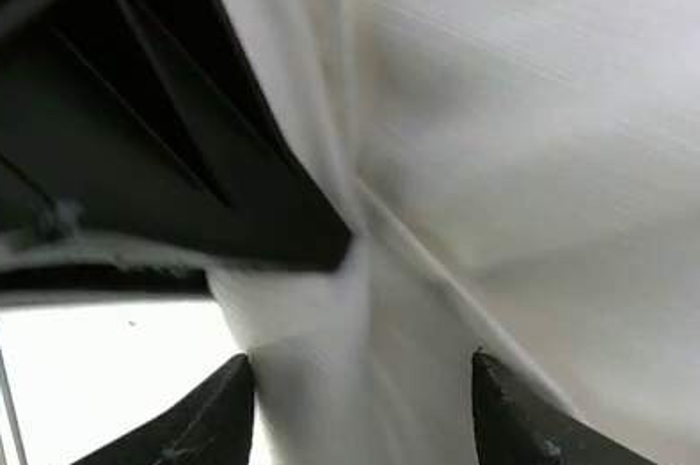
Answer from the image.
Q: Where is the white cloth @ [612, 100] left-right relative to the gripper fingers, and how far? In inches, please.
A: 1.9 in right or so.
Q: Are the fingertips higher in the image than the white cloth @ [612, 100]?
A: No.
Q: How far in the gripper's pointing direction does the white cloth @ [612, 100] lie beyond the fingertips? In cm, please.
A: Something like 2.9 cm.
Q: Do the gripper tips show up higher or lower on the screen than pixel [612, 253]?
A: The gripper tips are lower in the image.
